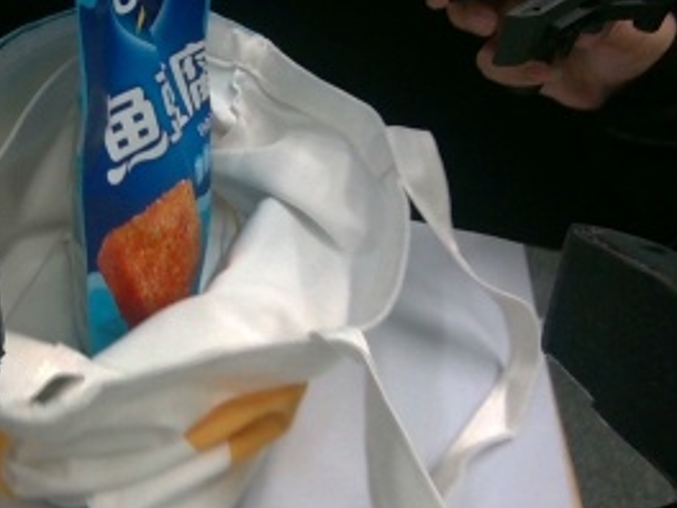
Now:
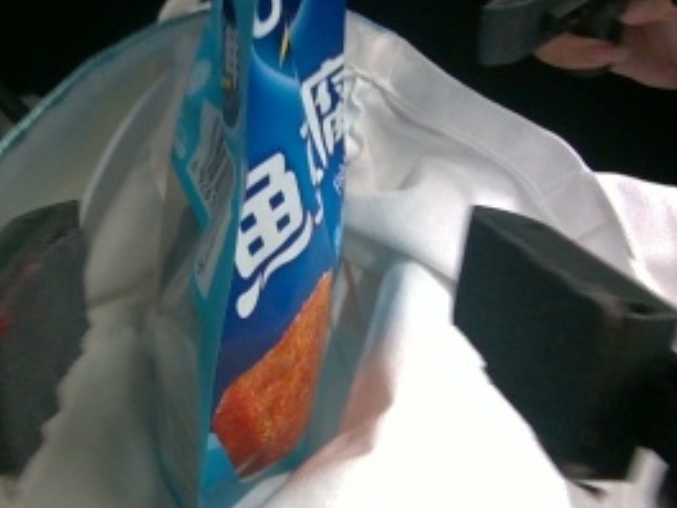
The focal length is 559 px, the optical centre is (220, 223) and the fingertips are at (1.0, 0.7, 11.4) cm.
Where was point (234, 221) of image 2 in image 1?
[102, 119]
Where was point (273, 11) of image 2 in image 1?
[130, 0]
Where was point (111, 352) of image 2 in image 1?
[48, 271]
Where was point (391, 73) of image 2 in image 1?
[258, 64]
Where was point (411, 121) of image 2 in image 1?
[277, 101]
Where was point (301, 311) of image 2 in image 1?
[162, 198]
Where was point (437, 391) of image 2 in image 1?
[263, 267]
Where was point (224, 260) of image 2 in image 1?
[92, 138]
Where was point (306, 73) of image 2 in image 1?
[174, 49]
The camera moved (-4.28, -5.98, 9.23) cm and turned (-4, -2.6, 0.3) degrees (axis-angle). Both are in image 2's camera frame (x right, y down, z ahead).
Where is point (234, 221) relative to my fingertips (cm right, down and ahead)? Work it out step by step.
Match in image 1: (102, 119)
Lens distortion: small
Corrected for the turn = (102, 119) rotated by (4, 2.6, -0.3) degrees = (126, 80)
Parallax in y = 80 - 221 = -141 px
Pixels from centre = 80 - 223 = -143 px
Depth = (focal length × move down - pixels from centre × move ahead) / parallax = (559 × (-5.98) - (-143) × 9.23) / (-141) = (-3342.82 - (-1319.89)) / (-141) = -2022.93 / (-141) = 14.3 cm
Right of the camera = (x - centre x) × depth / focal length = (234 - 220) × 14.3 / 559 = 0.4 cm
Down from the camera = (y - centre y) × depth / focal length = (221 - 223) × 14.3 / 559 = -0.1 cm
Offset = (right, down, depth) - fingertips = (0.4, -0.1, 14.3) - (1.0, 0.7, 11.4) = (-0.6, -0.8, 2.9) cm
Is that point where the fingertips would close? no
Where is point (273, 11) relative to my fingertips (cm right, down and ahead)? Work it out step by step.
Match in image 1: (130, 0)
Lens distortion: small
Corrected for the turn = (130, 0) rotated by (4, 2.6, -0.3) degrees = (152, -45)
Parallax in x = 152 - 273 = -121 px
Pixels from centre = 152 - 220 = -68 px
Depth = (focal length × move right - pixels from centre × move ahead) / parallax = (559 × (-4.28) - (-68) × 9.23) / (-121) = (-2392.52 - (-627.64)) / (-121) = -1764.88 / (-121) = 14.6 cm
Right of the camera = (x - centre x) × depth / focal length = (273 - 220) × 14.6 / 559 = 1.4 cm
Down from the camera = (y - centre y) × depth / focal length = (11 - 223) × 14.6 / 559 = -5.5 cm
Offset = (right, down, depth) - fingertips = (1.4, -5.5, 14.6) - (1.0, 0.7, 11.4) = (0.4, -6.2, 3.2) cm
Is that point where the fingertips would close? no
